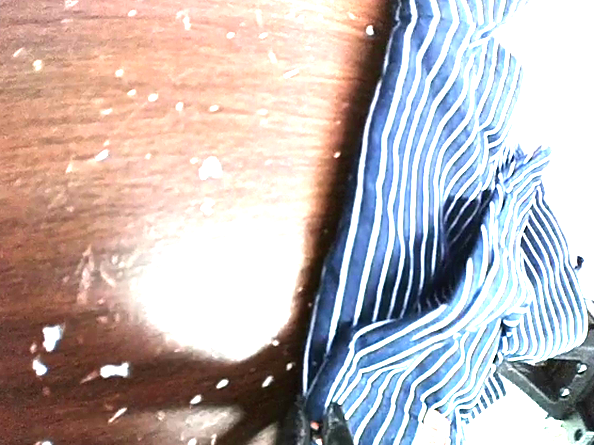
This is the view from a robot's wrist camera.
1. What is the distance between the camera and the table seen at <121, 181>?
2.6 inches
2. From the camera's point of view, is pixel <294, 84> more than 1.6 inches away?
yes
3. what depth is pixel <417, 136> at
4.2 inches
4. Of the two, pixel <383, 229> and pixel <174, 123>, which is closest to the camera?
pixel <174, 123>
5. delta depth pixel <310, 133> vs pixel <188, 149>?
0.8 inches
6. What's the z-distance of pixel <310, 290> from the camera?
4.0 inches
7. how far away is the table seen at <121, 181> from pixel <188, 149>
0.6 inches
